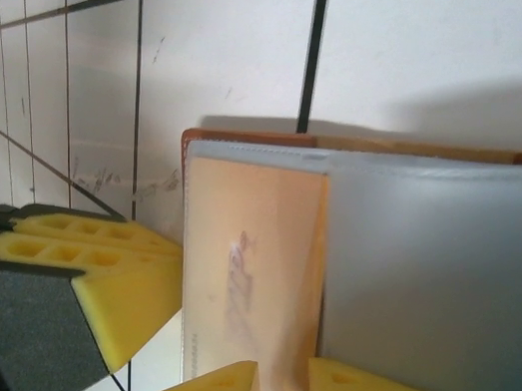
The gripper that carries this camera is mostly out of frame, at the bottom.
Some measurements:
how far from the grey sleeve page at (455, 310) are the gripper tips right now Around 4.5 centimetres.
